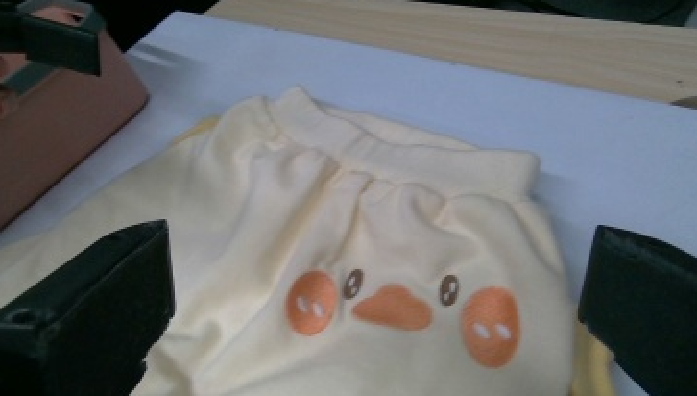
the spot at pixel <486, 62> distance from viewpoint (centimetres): 32.3
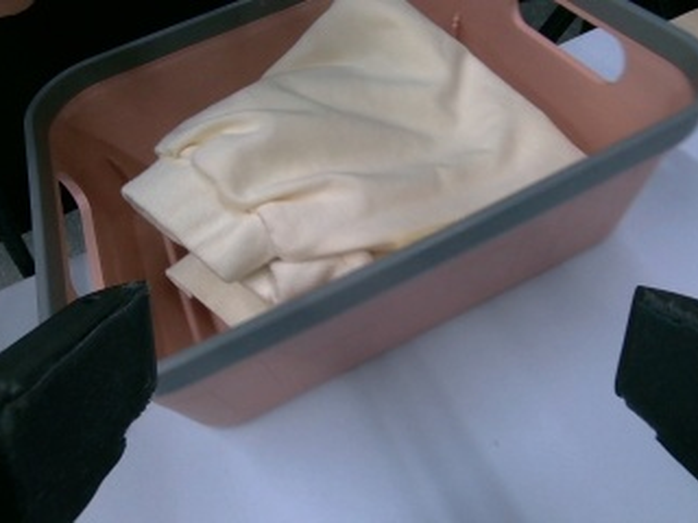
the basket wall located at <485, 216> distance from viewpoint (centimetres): 15.7
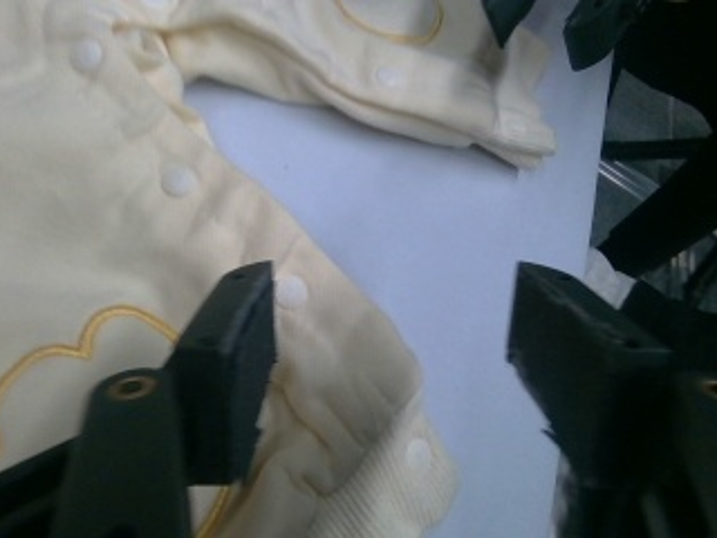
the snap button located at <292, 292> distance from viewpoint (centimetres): 13.1
